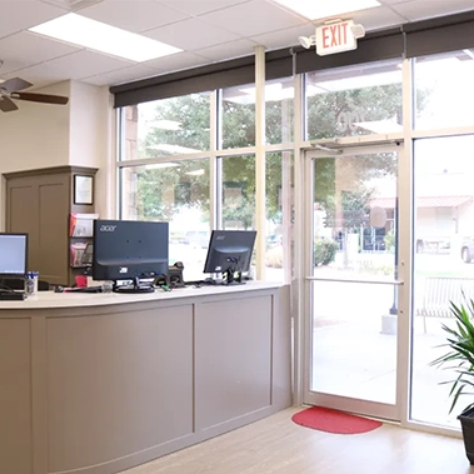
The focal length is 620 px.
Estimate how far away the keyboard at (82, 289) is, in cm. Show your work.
Endpoints: (61, 291), (102, 288)
True size ~ 29.3 cm
Apparent size = sqrt((102 - 61)**2 + (291 - 288)**2) = 41 px
Depth = focal length * true size / apparent size = 620 * 29.3 / 41 = 443.1 cm
